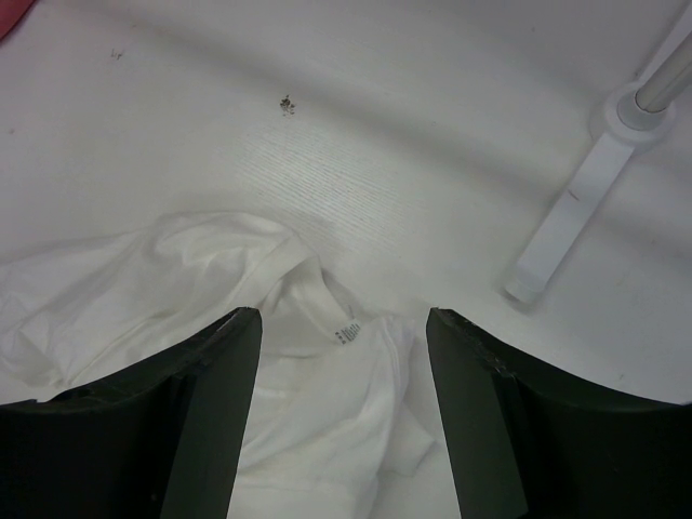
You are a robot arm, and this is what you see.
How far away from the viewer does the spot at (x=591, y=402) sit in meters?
0.06
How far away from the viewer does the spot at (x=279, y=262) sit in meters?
0.34
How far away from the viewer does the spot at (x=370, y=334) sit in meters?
0.31
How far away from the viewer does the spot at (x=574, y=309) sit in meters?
0.35
